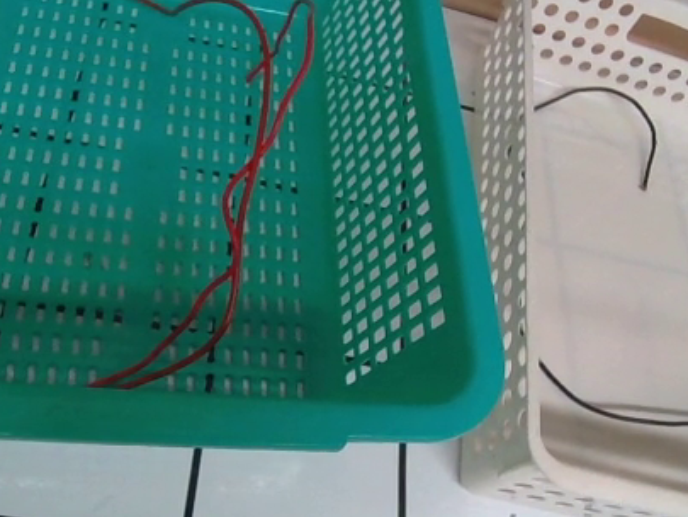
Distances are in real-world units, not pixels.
The spot at pixel (568, 232) is how far from the spot at pixel (551, 24)?
Answer:
About 14.3 centimeters.
What depth would a depth sensor at the camera report for the spot at pixel (563, 441)?
Answer:
About 35.5 centimeters.
is the spot at pixel (593, 458) further away than 20 centimeters from cam
Answer:
Yes.
farther from camera: the spot at pixel (281, 155) or the spot at pixel (551, 24)?
Answer:
The spot at pixel (551, 24).
Is it more than 60 centimeters from the camera to the spot at pixel (568, 232)?
Answer:
No.
